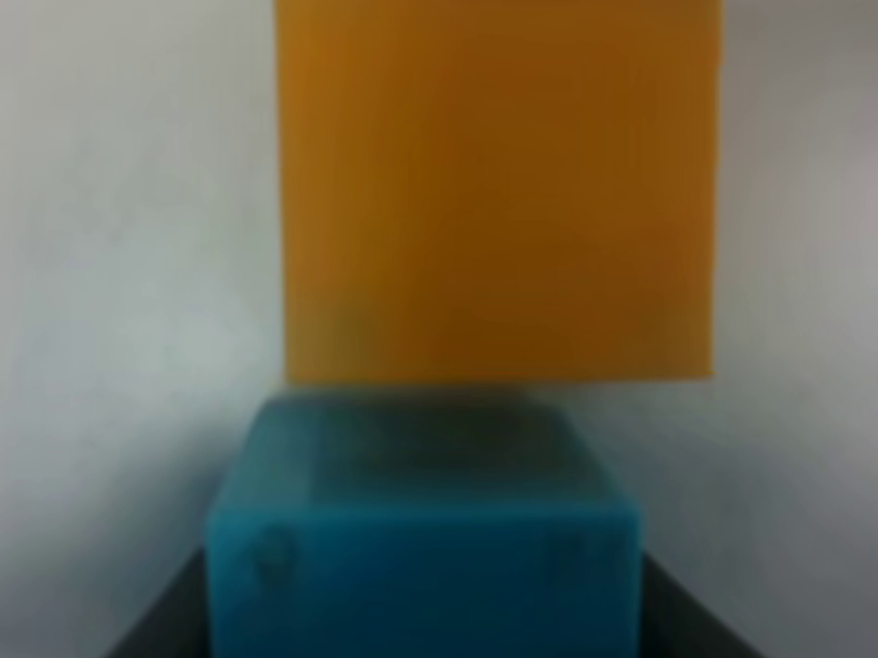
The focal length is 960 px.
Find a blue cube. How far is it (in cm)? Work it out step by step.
Location: (424, 553)
Edges: (206, 560), (642, 560)
Size in pixels = 642 - 206 = 436 px
Physical size ≈ 4.0 cm
Depth = focal length × physical size / size in pixels = 960 × 4.0 / 436 = 8.8 cm
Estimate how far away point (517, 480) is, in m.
0.095
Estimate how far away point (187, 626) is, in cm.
9.4
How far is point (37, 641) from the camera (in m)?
0.108
